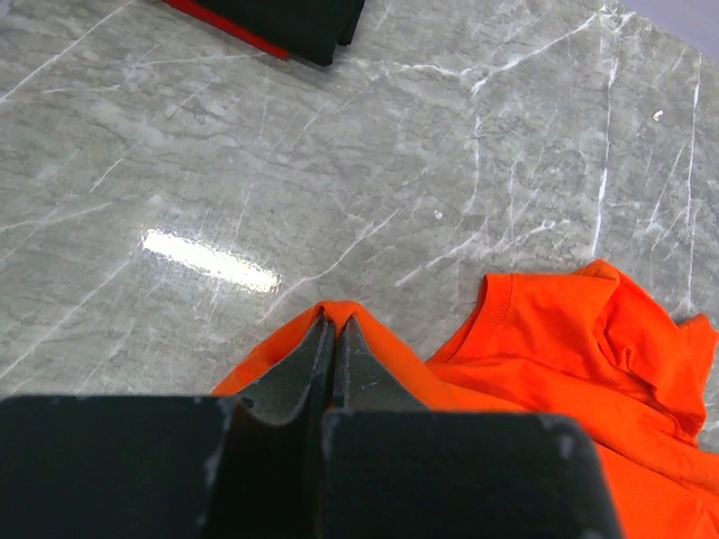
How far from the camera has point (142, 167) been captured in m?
0.294

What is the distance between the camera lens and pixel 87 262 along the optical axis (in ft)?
0.920

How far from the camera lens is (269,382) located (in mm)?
88

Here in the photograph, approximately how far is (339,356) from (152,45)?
0.976 ft

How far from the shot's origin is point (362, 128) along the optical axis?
0.337m

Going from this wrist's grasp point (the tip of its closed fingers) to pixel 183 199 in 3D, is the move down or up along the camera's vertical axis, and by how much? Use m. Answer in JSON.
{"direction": "up", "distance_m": 0.068}

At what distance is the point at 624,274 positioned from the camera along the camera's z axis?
0.386 metres

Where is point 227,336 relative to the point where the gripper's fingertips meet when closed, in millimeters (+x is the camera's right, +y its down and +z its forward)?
(-82, 26, 148)

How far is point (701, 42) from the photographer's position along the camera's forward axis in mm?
430

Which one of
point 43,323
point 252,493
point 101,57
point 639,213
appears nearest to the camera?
point 252,493

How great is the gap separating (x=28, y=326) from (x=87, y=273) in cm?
4.5

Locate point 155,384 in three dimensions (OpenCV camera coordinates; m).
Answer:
(-0.131, 0.073, 0.283)

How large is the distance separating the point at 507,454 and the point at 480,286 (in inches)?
12.94

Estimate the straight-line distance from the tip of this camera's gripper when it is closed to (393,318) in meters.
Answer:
0.183

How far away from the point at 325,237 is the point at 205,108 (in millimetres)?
124

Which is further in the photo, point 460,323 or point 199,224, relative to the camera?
point 460,323

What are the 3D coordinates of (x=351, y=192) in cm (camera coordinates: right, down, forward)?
(-0.5, -6.0, 32.9)

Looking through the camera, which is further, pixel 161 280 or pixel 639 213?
pixel 639 213

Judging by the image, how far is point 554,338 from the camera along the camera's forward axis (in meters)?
0.337

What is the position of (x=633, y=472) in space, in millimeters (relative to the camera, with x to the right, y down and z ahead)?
(221, 160, 349)

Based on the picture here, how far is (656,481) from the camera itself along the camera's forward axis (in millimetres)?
353

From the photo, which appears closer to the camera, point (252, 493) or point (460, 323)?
point (252, 493)

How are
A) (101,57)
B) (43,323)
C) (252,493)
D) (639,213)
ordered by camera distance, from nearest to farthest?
(252,493), (43,323), (101,57), (639,213)

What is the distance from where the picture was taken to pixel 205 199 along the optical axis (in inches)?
11.91

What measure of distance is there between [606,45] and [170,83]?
38.6cm

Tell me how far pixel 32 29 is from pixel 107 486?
1.199ft

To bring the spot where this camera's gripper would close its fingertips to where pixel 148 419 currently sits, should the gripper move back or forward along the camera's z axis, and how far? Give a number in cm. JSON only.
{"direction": "back", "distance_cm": 11.6}
